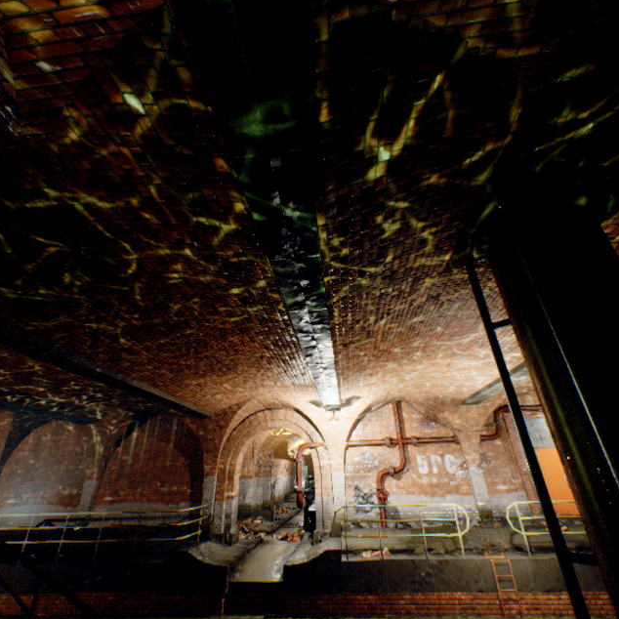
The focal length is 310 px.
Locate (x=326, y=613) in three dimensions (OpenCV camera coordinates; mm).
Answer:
(469, 8286, 8504)

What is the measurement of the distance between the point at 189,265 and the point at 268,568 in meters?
10.3

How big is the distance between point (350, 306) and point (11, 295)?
487cm

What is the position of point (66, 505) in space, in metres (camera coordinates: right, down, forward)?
(-9.73, 7.86, 12.53)

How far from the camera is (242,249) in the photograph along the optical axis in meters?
3.56

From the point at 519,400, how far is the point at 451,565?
6.83m

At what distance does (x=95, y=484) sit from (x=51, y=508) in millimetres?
1959

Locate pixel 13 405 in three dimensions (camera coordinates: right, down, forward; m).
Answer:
(-9.15, 2.97, 9.65)

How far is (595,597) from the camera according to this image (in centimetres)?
807

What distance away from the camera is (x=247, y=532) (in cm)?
1456

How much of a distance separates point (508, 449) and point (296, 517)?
538 inches

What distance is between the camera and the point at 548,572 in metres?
8.34

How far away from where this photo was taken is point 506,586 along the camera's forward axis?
8.31 m

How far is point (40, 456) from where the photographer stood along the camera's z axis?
13.5m

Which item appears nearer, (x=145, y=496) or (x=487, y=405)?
(x=487, y=405)

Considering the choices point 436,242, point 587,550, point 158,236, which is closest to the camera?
point 158,236

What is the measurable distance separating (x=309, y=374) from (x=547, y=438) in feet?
33.2

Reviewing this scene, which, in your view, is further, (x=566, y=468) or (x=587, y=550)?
(x=587, y=550)

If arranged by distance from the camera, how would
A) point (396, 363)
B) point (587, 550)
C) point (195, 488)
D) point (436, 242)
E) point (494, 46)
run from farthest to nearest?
point (195, 488) > point (587, 550) > point (396, 363) > point (436, 242) > point (494, 46)

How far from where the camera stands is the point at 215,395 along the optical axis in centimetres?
1052

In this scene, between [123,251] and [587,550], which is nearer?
[123,251]

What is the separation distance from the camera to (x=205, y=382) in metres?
9.17

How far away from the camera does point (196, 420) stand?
492 inches
